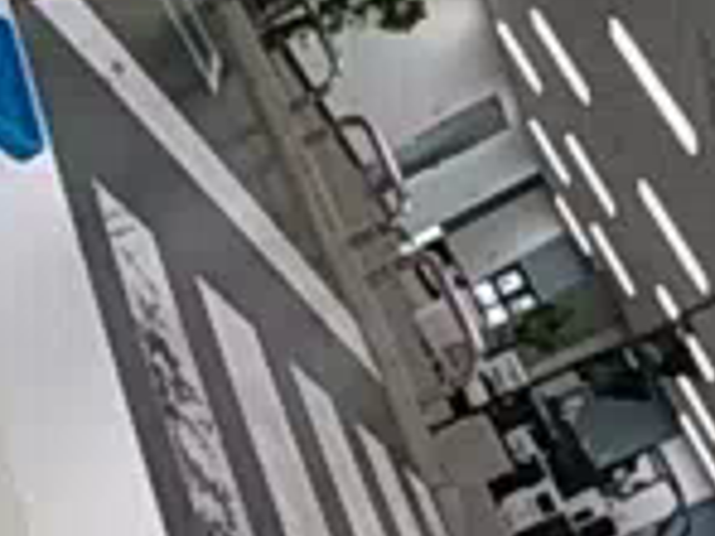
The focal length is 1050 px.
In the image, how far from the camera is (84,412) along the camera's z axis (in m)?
0.62

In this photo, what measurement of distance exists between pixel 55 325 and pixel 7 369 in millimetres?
89

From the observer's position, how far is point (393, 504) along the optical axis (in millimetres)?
5498

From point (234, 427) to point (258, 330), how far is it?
1132 mm

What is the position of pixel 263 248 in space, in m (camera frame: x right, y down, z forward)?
(-0.512, -0.094, 5.682)

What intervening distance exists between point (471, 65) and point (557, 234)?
1716mm

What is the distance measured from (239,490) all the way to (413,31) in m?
6.87

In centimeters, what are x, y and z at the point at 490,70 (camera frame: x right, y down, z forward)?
(117.7, -175.1, 969.6)

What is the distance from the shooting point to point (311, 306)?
6.21m

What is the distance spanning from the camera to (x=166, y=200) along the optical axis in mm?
4309

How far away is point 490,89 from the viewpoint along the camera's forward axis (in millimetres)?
9739

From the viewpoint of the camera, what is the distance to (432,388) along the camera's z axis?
8.04 meters

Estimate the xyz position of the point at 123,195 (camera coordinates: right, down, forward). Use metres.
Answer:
(-0.844, -0.254, 3.787)

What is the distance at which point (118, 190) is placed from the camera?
3.75 metres

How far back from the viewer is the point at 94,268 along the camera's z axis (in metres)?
3.09

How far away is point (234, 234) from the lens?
5177 millimetres

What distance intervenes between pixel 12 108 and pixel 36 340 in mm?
135
